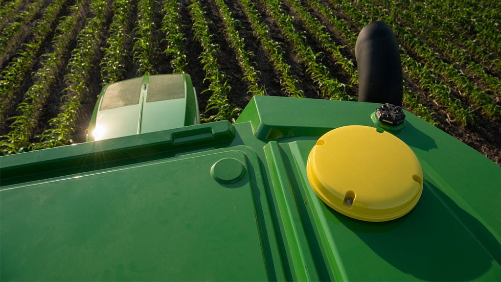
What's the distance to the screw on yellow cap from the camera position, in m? 0.678 metres
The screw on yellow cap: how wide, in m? 0.245 metres
